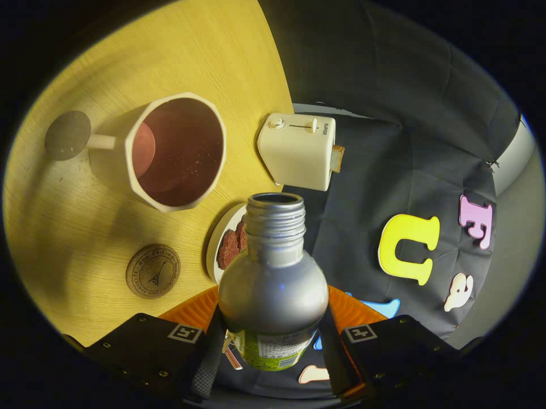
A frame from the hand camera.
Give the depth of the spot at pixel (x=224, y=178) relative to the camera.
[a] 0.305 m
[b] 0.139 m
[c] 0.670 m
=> [a]
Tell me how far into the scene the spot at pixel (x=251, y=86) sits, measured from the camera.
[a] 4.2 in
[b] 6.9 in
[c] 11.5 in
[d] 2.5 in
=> [c]
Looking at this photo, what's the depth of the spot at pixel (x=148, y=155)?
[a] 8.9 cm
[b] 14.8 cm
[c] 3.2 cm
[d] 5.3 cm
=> [b]
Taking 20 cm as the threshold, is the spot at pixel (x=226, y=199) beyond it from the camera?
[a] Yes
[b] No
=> [a]
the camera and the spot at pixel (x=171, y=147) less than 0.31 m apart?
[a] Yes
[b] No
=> [a]
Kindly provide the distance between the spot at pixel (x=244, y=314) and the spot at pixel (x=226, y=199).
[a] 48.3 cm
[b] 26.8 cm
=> [b]
